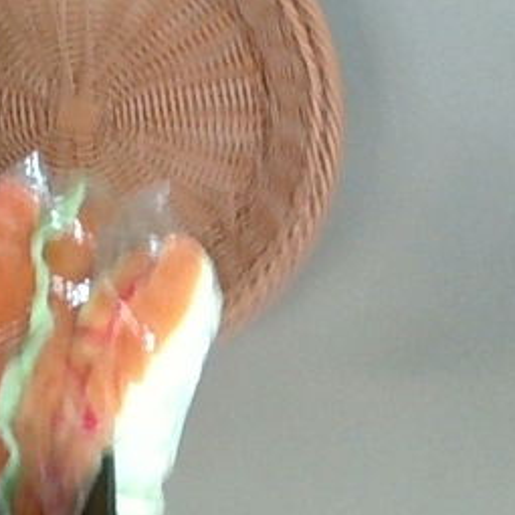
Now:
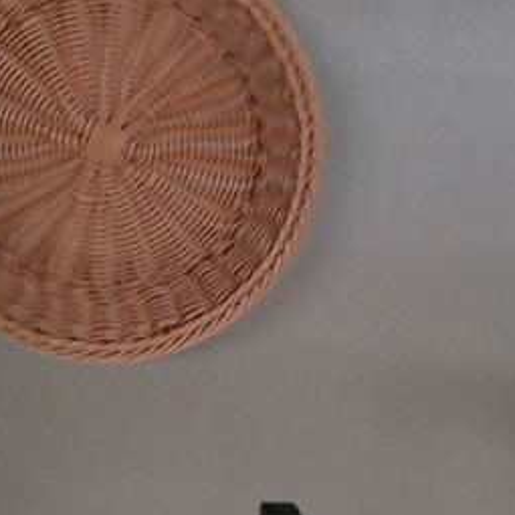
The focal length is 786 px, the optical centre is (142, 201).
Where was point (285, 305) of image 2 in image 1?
[320, 269]
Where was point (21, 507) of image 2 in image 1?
hidden
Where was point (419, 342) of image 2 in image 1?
[489, 297]
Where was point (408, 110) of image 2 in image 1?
[455, 16]
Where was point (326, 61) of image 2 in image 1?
out of view
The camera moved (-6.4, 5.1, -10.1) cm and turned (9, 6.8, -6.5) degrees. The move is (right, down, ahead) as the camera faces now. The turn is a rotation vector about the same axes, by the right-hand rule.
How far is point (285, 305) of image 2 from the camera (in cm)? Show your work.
Match in image 1: (320, 269)
Lens distortion: small
Corrected for the turn = (320, 269) rotated by (-9, -6.8, 6.5) degrees = (212, 408)
Parallax in y = 408 - 305 = 103 px
Pixels from centre = 408 - 201 = 207 px
Depth = (focal length × move down - pixels from centre × move ahead) / parallax = (786 × 5.1 - 207 × (-10.1)) / 103 = (4008.6 - (-2090.7)) / 103 = 6099.3 / 103 = 59.2 cm
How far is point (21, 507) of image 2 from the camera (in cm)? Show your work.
Match in image 1: hidden, so can't triangulate
Estimated depth ≈ 62.3 cm
